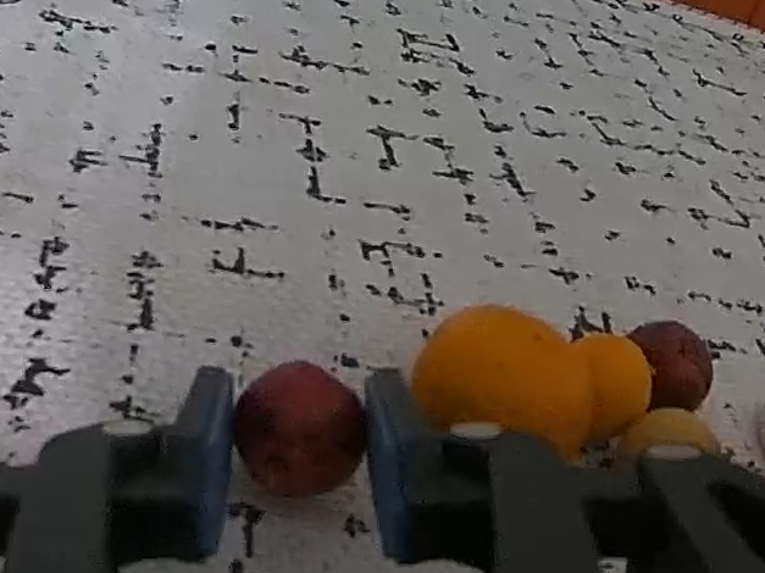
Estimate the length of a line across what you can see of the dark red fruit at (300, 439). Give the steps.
Physical span ≈ 2.2 cm
Opposite edges: (300, 361), (300, 499)
Span in pixels = 499 - 361 = 138 px
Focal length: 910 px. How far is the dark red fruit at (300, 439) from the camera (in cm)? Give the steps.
Depth = focal length × physical span / span in pixels = 910 × 2.2 / 138 = 14.5 cm
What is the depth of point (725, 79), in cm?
41.2
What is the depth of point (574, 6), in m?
0.445
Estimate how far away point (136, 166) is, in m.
0.240
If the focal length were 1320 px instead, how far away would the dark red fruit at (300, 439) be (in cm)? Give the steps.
Depth = focal length × physical span / span in pixels = 1320 × 2.2 / 138 = 21.0 cm
